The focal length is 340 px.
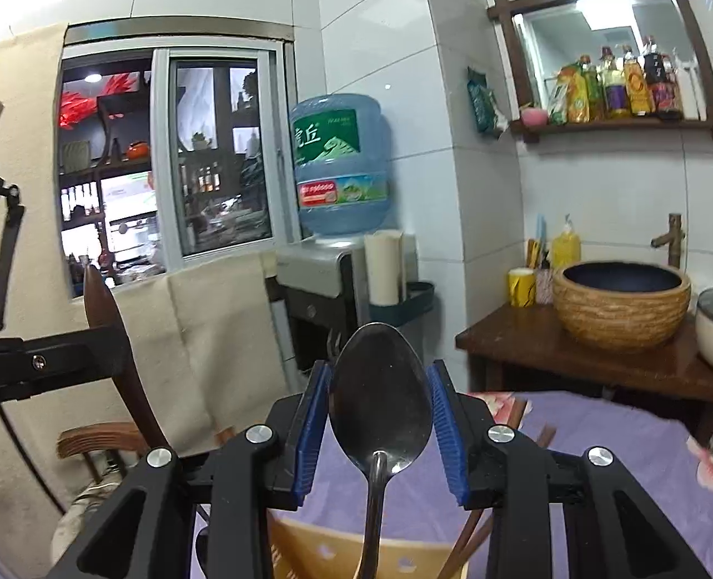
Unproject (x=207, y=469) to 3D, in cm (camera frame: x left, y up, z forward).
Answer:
(3.7, -4.5, 7.0)

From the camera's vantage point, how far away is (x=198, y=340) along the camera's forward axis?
3.043ft

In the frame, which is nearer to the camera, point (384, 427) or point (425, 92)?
point (384, 427)

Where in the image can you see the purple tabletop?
[648,459]

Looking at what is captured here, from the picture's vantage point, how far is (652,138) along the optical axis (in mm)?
651

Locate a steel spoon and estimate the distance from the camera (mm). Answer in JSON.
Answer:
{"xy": [381, 411], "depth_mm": 107}

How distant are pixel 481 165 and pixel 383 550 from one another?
94.4cm

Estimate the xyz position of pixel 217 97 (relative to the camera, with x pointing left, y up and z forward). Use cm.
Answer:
(47.1, 62.8, 93.9)

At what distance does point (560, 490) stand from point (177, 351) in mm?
1013

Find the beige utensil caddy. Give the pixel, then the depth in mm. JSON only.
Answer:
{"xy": [317, 567], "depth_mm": 207}

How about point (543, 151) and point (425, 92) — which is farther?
point (543, 151)

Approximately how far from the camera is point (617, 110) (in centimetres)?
65.0

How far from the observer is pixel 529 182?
1030 millimetres

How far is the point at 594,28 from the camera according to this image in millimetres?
639

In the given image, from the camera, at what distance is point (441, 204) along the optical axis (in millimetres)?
873

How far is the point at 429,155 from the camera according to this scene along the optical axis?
0.856 metres

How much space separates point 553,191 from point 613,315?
0.580m

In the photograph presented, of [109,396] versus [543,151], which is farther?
[543,151]

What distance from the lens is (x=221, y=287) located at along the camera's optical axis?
0.963 meters

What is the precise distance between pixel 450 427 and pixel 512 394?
552mm
